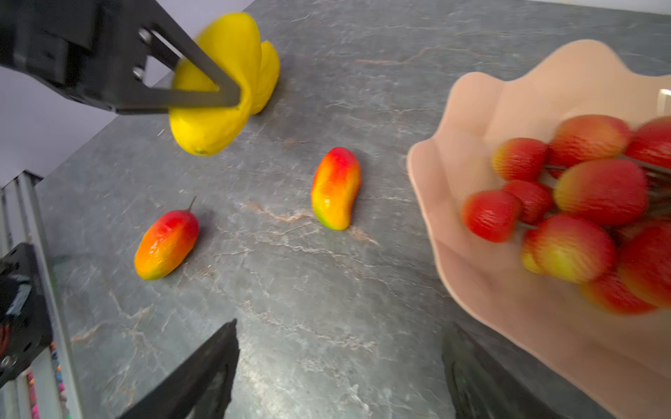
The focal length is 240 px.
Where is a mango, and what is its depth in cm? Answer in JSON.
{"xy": [336, 184], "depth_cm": 22.9}
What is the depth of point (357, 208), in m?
0.260
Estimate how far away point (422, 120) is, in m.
0.292
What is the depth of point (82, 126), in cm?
46.8
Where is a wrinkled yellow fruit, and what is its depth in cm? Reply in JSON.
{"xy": [206, 128], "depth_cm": 18.6}
